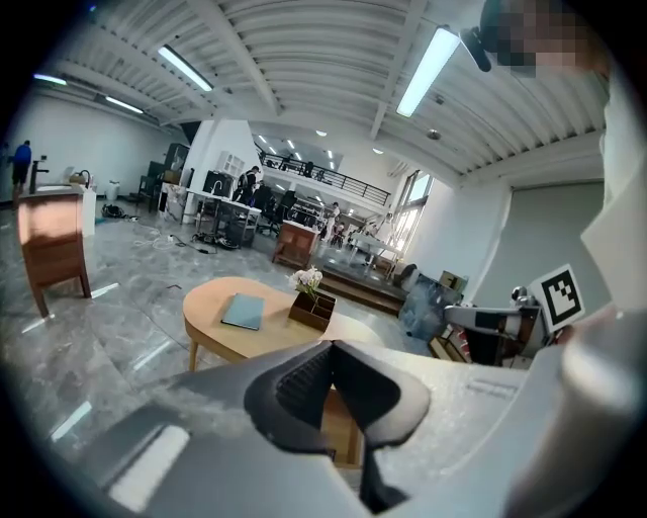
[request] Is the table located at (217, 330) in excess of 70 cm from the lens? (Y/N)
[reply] N
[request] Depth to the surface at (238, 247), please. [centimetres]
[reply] 252 cm
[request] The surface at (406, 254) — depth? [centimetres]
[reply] 365 cm
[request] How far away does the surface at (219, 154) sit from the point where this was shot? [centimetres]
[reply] 291 cm
